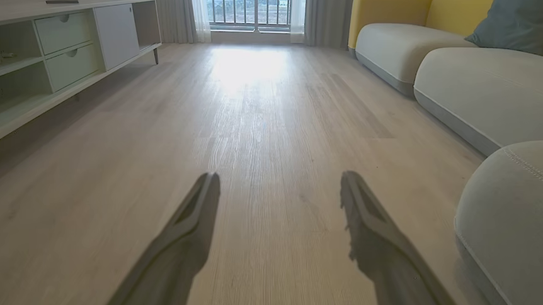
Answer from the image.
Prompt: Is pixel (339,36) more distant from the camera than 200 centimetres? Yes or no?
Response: yes

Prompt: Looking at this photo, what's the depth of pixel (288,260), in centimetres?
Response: approximately 76.6 centimetres

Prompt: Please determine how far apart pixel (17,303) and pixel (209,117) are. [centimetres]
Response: approximately 104.0 centimetres

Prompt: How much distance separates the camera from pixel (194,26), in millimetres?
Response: approximately 3248 millimetres

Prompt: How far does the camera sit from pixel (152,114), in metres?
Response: approximately 1.574 metres

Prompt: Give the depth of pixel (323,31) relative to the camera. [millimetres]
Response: approximately 3385 millimetres

